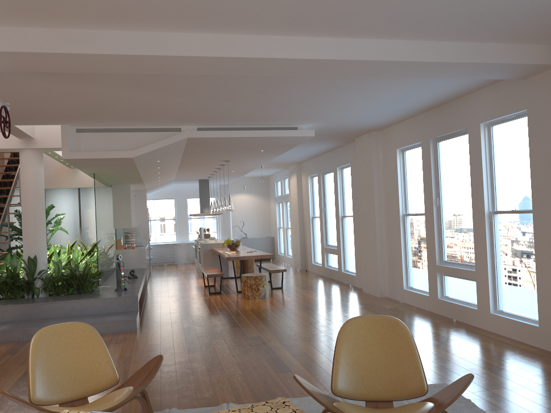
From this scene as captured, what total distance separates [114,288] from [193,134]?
2.95m

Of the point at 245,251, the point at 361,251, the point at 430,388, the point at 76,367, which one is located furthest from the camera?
the point at 245,251

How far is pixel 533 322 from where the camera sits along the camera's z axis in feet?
16.6

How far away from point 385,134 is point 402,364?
18.0 ft

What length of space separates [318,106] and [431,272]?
273 cm

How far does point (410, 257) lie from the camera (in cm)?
756

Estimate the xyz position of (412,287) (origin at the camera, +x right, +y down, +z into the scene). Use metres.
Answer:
(2.03, 1.21, 7.49)

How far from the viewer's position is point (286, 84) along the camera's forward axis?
5035mm

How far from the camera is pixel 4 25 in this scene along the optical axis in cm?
345

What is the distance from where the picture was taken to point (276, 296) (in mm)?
8814

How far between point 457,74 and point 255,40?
1.98 meters

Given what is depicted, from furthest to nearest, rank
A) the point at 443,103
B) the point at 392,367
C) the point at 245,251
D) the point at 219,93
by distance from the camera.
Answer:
the point at 245,251
the point at 443,103
the point at 219,93
the point at 392,367

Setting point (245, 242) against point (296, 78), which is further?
point (245, 242)

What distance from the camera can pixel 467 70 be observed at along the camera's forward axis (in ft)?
14.9

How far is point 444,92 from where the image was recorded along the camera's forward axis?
5714 mm

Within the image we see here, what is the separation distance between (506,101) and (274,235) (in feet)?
37.6

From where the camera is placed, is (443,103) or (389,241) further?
(389,241)

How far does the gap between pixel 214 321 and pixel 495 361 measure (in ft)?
12.0

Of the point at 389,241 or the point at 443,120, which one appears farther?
the point at 389,241

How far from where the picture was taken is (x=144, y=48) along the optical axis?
369 centimetres

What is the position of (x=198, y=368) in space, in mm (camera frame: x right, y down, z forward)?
(-724, 1528, 4747)

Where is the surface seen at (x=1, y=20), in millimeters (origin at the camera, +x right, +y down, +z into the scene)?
(-1836, -1246, 3375)

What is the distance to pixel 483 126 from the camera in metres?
5.67
